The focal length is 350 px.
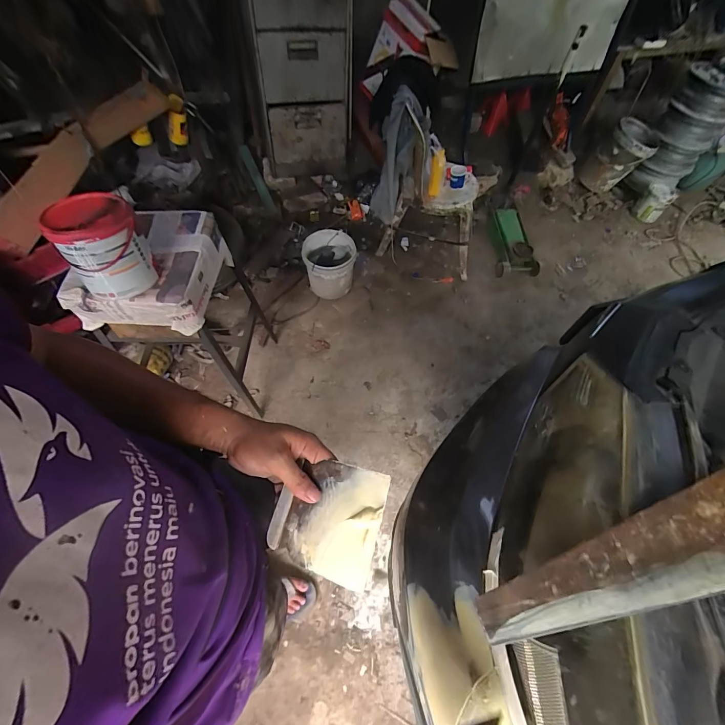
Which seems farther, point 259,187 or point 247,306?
point 259,187

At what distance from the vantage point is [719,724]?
279 mm

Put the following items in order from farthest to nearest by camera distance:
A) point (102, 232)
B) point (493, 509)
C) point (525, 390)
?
1. point (102, 232)
2. point (525, 390)
3. point (493, 509)

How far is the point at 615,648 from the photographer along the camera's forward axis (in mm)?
304

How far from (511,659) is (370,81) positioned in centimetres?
255.8

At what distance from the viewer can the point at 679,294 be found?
63.3cm

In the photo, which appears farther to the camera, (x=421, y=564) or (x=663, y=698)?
(x=421, y=564)

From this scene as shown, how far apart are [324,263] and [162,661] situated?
1628 mm

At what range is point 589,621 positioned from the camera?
0.31 metres

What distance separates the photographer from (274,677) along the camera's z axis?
1.09 metres

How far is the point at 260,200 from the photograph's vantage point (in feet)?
7.36

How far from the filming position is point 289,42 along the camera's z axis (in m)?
1.62

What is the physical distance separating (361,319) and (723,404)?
4.943 ft

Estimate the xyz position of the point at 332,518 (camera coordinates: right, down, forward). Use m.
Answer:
(-0.033, 0.172, 0.386)

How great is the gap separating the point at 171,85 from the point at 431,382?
1860 millimetres

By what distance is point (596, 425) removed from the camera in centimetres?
44.9

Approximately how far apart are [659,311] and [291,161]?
2229 millimetres

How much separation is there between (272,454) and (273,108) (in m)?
2.21

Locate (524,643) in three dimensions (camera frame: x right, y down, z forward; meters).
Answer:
(0.159, 0.277, 0.345)

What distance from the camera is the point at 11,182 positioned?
167.4cm

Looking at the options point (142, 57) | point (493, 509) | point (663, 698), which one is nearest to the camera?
point (663, 698)

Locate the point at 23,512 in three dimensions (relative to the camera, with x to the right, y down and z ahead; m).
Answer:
(-0.186, 0.082, 0.192)

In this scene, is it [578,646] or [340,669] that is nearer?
[578,646]
